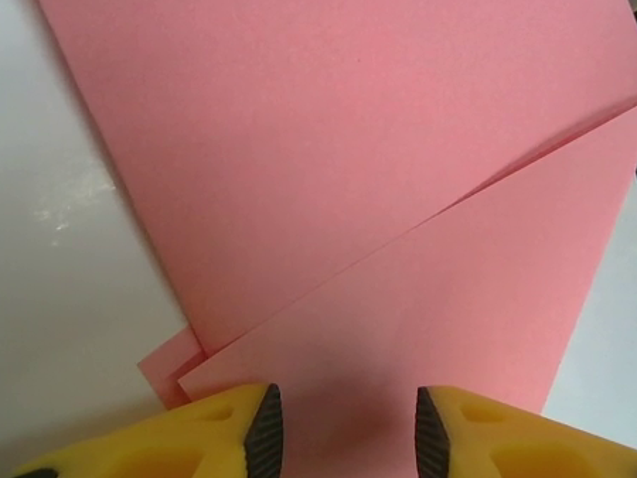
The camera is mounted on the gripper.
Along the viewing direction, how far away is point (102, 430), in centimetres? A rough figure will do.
8 cm or so.
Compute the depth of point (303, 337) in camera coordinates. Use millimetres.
It's roughly 96 mm from the lens.
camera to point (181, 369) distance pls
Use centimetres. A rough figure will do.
It's about 9 cm away.
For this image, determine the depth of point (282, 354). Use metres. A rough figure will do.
It's about 0.09 m away.
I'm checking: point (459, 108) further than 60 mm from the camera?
yes
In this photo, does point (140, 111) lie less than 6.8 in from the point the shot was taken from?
yes
